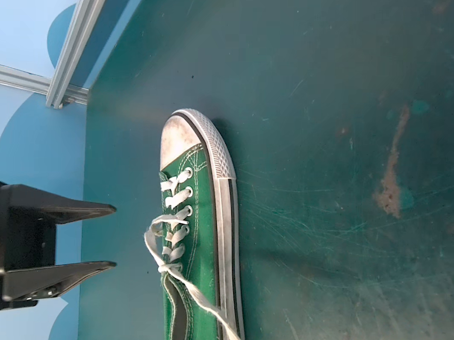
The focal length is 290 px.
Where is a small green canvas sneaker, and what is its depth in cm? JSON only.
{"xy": [192, 235], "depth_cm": 26.3}
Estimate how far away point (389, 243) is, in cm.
16.2
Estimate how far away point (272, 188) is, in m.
0.234
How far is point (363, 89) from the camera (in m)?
0.179
